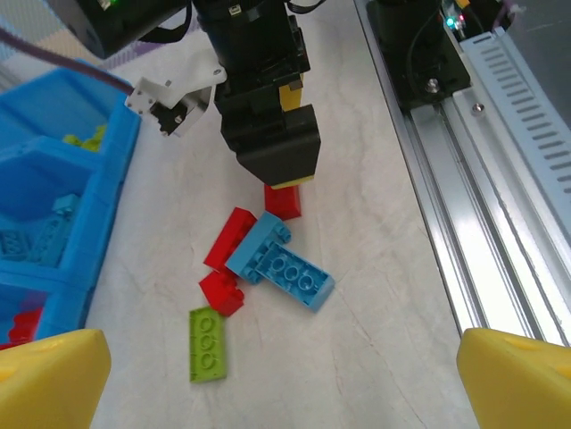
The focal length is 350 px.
If this photo were placed immediately to the left of another photo, would the bin at pixel <116, 188> be closer to the join than to this photo's outer edge? no
To extend this photo's scene beyond the metal rail at pixel <500, 180>, continuing away from the gripper, should I add canvas on the left or right edge? right
